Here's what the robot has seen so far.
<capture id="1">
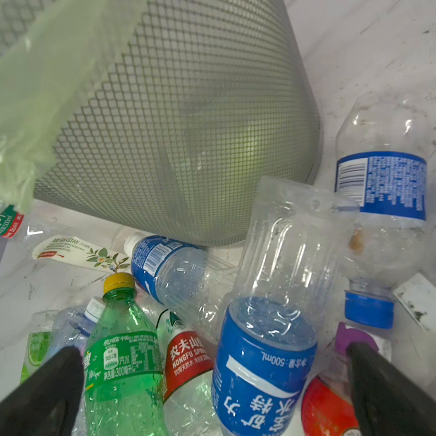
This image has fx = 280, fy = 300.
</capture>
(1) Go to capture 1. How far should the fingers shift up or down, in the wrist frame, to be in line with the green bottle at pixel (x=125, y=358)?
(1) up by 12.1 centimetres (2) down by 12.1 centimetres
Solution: 2
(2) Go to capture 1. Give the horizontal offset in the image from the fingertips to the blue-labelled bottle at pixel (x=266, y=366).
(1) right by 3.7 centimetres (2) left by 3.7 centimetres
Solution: 1
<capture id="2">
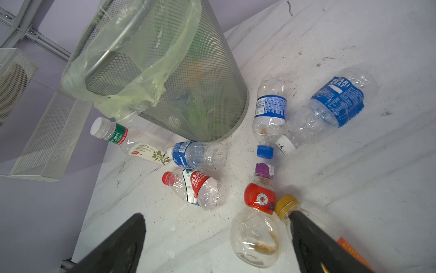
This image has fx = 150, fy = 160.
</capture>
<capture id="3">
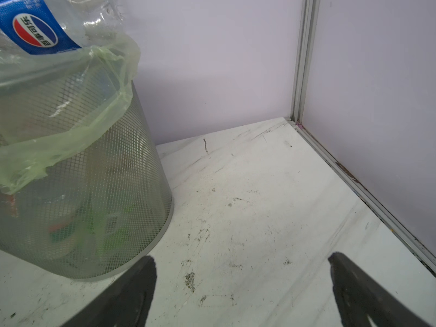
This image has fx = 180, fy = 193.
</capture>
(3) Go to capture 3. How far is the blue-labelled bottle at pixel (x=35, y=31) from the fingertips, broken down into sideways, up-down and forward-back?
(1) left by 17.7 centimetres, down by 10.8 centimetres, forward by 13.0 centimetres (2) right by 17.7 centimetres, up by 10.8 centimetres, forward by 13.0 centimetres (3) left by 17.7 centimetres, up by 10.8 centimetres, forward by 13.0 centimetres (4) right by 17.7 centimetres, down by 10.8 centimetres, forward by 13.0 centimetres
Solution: 3
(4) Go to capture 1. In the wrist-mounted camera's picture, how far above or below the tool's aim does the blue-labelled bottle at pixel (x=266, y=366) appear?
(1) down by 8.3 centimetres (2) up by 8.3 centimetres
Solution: 1
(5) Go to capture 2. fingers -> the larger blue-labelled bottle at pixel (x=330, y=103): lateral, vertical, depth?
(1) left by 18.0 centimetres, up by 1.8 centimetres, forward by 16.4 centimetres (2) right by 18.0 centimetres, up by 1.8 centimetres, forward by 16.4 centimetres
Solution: 2
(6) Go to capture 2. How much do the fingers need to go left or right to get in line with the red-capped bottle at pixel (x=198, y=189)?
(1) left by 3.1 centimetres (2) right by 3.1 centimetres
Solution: 1
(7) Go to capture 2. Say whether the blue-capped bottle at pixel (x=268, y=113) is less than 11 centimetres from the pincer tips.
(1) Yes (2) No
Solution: 2
